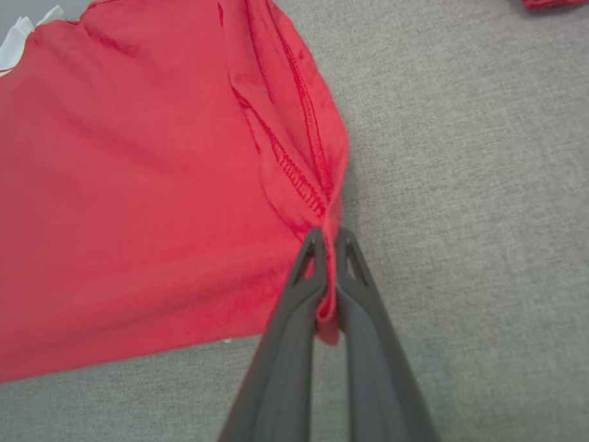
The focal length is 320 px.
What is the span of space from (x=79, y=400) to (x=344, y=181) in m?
0.182

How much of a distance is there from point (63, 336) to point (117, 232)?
0.061m

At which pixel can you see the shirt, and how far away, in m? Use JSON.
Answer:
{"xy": [116, 204], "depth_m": 0.200}

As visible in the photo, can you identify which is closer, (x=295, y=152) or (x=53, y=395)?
(x=295, y=152)

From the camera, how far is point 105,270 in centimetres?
18.7

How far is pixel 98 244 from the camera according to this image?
195 millimetres

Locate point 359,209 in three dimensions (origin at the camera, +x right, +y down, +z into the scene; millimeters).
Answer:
(31, -5, 149)

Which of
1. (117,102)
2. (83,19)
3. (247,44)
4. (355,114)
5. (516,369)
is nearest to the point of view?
(516,369)

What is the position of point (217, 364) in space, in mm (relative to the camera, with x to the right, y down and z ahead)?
(-36, 68, 155)

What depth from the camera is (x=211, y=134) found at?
0.193 m

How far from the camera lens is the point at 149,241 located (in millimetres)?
184

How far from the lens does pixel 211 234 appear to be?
171 millimetres

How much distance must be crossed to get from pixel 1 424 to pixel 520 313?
0.934 ft

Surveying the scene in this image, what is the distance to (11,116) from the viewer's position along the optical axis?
26.9 cm

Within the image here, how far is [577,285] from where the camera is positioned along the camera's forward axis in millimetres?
109

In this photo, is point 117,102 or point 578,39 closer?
point 578,39

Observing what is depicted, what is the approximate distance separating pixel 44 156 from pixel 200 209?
141 millimetres

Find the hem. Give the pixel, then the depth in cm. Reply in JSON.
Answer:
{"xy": [302, 160], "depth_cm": 15.5}

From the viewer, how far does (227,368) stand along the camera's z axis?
152mm

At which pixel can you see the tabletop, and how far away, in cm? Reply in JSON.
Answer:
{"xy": [535, 217], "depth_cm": 12.2}
